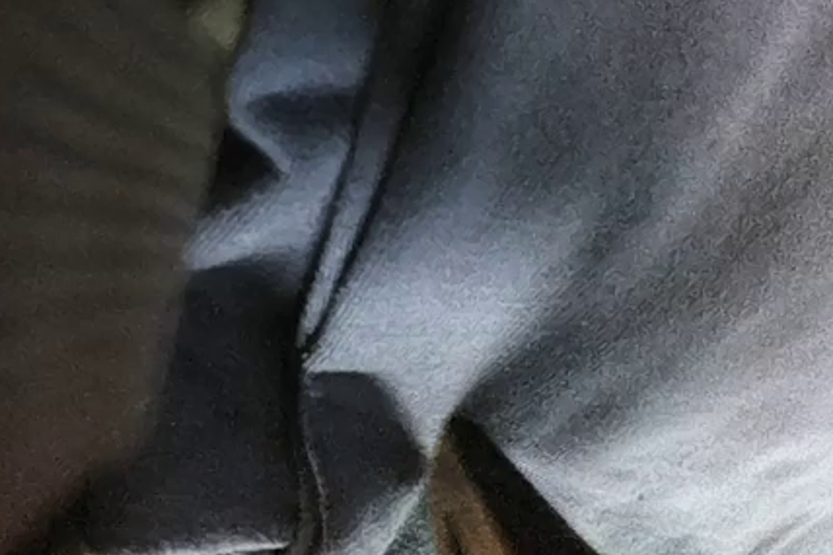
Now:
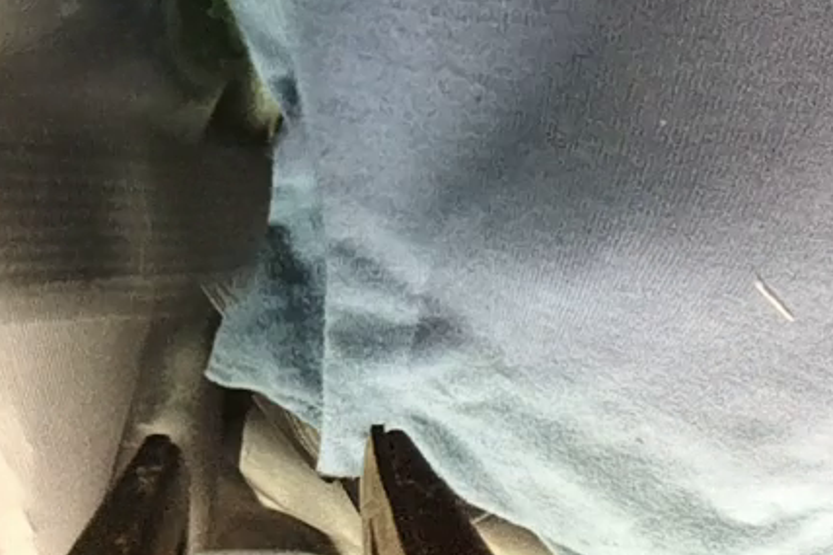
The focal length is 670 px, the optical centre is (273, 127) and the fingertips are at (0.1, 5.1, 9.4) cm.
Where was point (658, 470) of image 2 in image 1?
[652, 523]
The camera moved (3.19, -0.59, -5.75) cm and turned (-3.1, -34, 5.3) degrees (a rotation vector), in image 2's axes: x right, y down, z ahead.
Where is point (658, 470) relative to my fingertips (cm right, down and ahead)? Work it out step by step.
Match in image 1: (652, 523)
Lens distortion: too large to triangulate
Estimated depth ≈ 8.7 cm
Right of the camera ≈ 6.3 cm
Down from the camera ≈ 5.6 cm
Offset = (right, down, depth) - fingertips = (6.3, 5.6, 8.7) - (0.1, 5.1, 9.4) = (6.2, 0.5, -0.7) cm
Between the fingers? no
